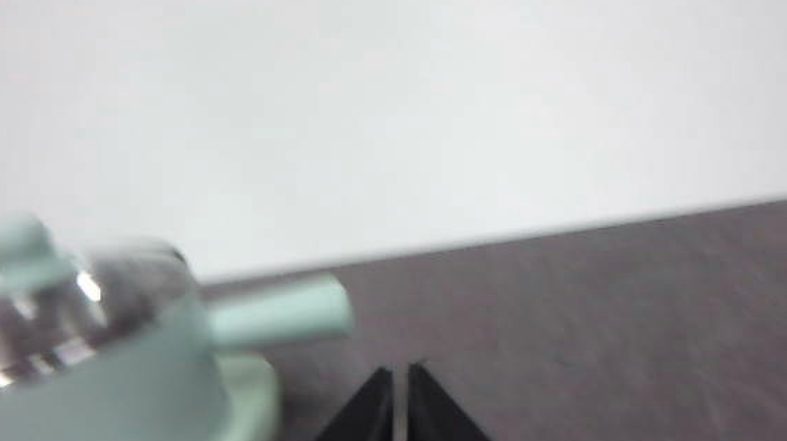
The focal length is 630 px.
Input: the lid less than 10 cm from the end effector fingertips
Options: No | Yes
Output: No
